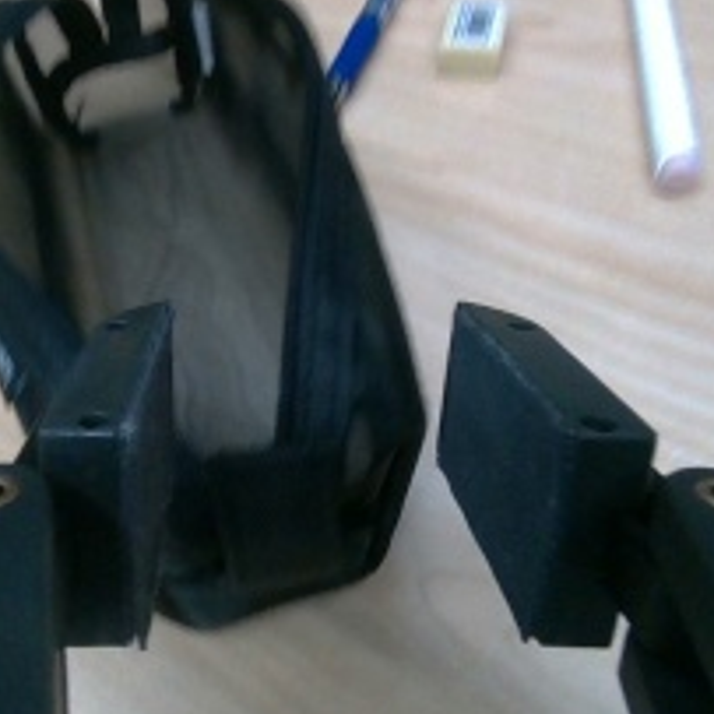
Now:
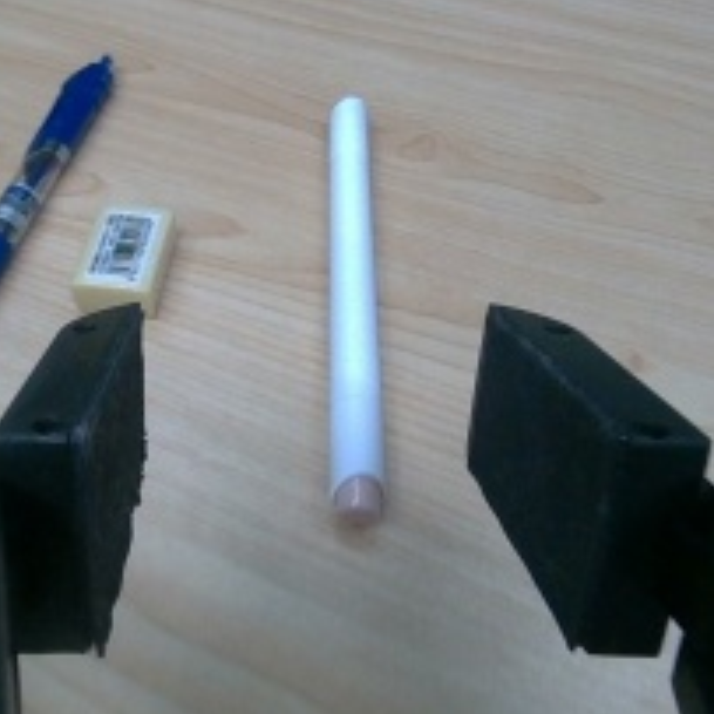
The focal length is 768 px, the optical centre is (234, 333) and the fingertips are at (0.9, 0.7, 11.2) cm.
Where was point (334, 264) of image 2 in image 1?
[644, 35]
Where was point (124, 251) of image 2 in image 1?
[477, 23]
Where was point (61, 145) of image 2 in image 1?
out of view
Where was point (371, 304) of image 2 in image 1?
[679, 57]
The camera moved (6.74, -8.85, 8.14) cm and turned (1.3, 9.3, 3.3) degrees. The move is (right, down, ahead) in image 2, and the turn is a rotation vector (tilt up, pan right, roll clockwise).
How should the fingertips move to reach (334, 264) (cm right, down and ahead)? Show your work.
Match in image 1: (644, 35)
Lens distortion: small
With the camera's turn undone = (644, 35) rotated by (-1.3, -9.3, -3.3) degrees = (477, 56)
Shift in y = 56 - 264 = -208 px
Pixels from centre = 56 - 333 = -277 px
Depth = (focal length * move down - pixels from centre * move ahead) / shift = (768 * (-8.85) - (-277) * 8.14) / (-208) = (-6796.8 - (-2254.78)) / (-208) = -4542.02 / (-208) = 21.8 cm
Right of the camera = (x - centre x) * depth / focal length = (334 - 234) * 21.8 / 768 = 2.8 cm
Down from the camera = (y - centre y) * depth / focal length = (264 - 333) * 21.8 / 768 = -2.0 cm
From the fingertips = (right, down, depth) - fingertips = (2.8, -2.0, 21.8) - (0.9, 0.7, 11.2) = (1.9, -2.7, 10.6) cm
Between the fingers? no
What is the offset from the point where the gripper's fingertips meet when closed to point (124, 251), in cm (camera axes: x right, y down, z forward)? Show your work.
Match in image 1: (477, 23)
Lens distortion: small
With the camera's turn undone = (477, 23) rotated by (-1.3, -9.3, -3.3) degrees = (327, 44)
Shift in y = 44 - 251 = -207 px
Pixels from centre = 44 - 333 = -289 px
Depth = (focal length * move down - pixels from centre * move ahead) / shift = (768 * (-8.85) - (-289) * 8.14) / (-207) = (-6796.8 - (-2352.46)) / (-207) = -4444.34 / (-207) = 21.5 cm
Right of the camera = (x - centre x) * depth / focal length = (124 - 234) * 21.5 / 768 = -3.1 cm
Down from the camera = (y - centre y) * depth / focal length = (251 - 333) * 21.5 / 768 = -2.3 cm
From the fingertips = (right, down, depth) - fingertips = (-3.1, -2.3, 21.5) - (0.9, 0.7, 11.2) = (-4.0, -3.0, 10.3) cm
Between the fingers? no
